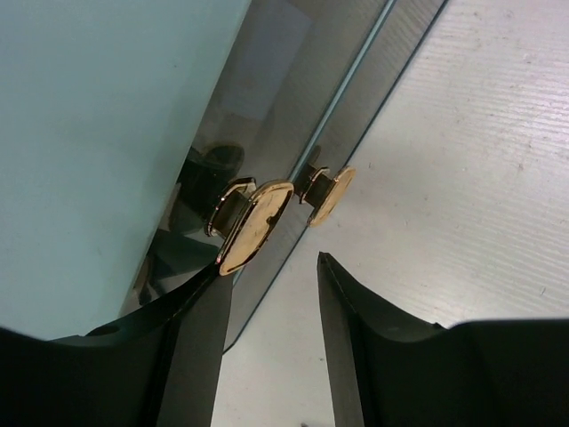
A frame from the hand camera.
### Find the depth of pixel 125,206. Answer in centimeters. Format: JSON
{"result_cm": 11.8}

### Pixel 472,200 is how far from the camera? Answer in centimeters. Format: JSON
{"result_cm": 20.0}

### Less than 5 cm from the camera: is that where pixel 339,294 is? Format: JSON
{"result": false}

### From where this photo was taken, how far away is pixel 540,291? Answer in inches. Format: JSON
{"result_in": 7.6}

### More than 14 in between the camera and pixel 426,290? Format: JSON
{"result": false}

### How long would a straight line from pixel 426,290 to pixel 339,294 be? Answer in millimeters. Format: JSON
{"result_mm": 146}

